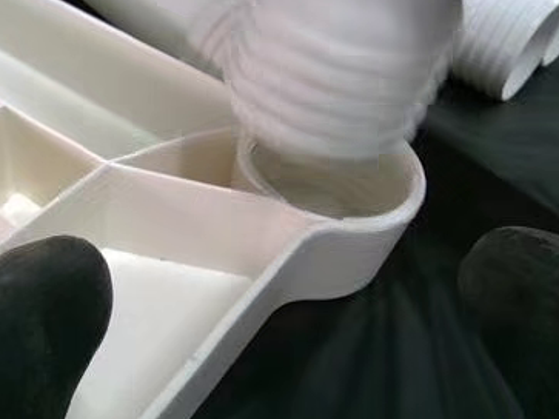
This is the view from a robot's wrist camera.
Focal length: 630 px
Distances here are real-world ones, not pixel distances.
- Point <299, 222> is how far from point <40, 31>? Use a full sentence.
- A straight line from point <40, 31> to point <299, 222> would be 117 millimeters long.
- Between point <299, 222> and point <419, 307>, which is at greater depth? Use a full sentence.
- Of point <299, 222> and point <419, 307>, the one sitting further away is point <419, 307>.
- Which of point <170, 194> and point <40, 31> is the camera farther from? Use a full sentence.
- In terms of distance to the camera, between point <170, 194> and point <40, 31> the larger belongs to point <40, 31>.
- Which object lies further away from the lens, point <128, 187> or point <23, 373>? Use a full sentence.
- Comparing how far point <128, 187> and point <23, 373> are from the camera, the farther is point <128, 187>.
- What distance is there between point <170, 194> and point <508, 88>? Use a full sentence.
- The straight-line distance between point <170, 194> and point <508, 88> is 199 millimeters.
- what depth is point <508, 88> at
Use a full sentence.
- From the viewpoint of this photo, point <508, 88> is 299 millimeters away.
